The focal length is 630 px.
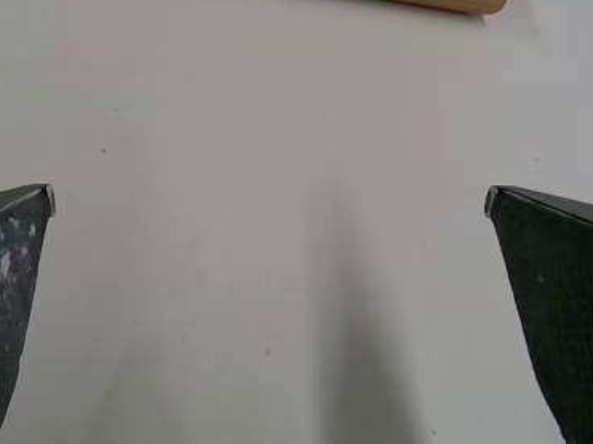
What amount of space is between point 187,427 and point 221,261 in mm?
36

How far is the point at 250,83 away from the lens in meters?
0.17

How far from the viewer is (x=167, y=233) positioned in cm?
13.5

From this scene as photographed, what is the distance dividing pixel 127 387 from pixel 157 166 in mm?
53

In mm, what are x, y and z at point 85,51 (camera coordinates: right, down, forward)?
(-56, -46, 161)

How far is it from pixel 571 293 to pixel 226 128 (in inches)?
3.78

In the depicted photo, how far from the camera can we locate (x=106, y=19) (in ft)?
0.56

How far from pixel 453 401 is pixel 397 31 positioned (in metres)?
0.12

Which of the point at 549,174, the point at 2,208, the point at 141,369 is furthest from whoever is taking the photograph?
the point at 549,174

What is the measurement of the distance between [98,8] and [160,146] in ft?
0.18

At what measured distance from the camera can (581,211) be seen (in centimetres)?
8.4

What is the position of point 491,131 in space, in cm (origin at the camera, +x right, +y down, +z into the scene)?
(5.4, -2.5, 18.2)

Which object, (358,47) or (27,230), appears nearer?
(27,230)

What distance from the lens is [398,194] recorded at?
157 mm

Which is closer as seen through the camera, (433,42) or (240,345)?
(240,345)

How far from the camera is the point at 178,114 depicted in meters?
0.16

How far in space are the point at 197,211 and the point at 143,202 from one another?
1.2 cm

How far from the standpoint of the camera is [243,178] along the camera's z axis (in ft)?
0.49

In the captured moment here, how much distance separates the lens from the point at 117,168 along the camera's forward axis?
141 millimetres

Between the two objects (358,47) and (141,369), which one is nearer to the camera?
(141,369)

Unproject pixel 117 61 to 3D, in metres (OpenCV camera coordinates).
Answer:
(-0.048, -0.043, 0.162)

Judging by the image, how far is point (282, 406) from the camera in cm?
12.0

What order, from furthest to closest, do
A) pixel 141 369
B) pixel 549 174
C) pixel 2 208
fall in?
pixel 549 174 → pixel 141 369 → pixel 2 208
